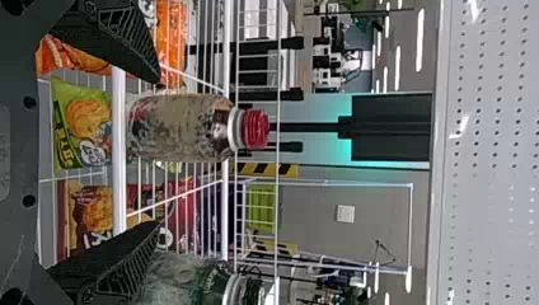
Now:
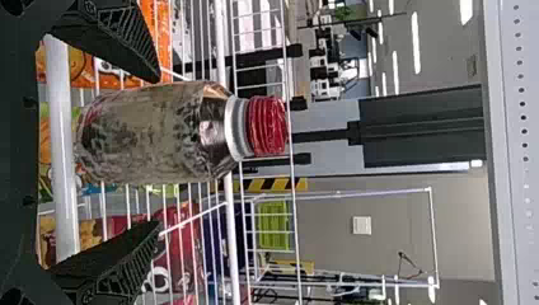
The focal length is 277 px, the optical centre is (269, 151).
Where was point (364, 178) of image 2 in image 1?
[351, 170]
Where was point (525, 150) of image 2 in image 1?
[456, 157]
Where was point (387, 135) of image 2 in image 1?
[373, 132]
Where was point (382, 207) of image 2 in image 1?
[366, 199]
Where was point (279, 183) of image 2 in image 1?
[270, 168]
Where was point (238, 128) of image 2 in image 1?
[236, 130]
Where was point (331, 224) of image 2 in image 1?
[316, 210]
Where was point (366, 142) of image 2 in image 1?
[355, 137]
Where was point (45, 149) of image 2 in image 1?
[77, 125]
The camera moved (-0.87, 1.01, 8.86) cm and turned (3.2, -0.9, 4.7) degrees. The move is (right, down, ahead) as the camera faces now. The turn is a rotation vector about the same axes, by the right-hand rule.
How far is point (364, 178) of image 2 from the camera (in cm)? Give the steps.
Same point in image 1: (351, 170)
Lens distortion: small
Without the rotation = (351, 170) rotated by (-3.2, 0.9, -4.7) degrees = (358, 179)
Parallax in x = 358 - 364 = -6 px, too small to triangulate
Estimated depth ≈ 195.2 cm
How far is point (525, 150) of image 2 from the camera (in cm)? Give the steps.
Same point in image 1: (456, 157)
Lens distortion: small
Without the rotation = (456, 157) rotated by (-3.2, 0.9, -4.7) degrees = (463, 157)
Parallax in x = 463 - 525 = -62 px
Pixels from centre = 463 - 269 = 194 px
Depth = (focal length · move right - pixels from centre · move ahead) / parallax = (277 · (-0.87) - 194 · 8.86) / (-62) = (-240.99 - 1718.84) / (-62) = -1959.83 / (-62) = 31.6 cm
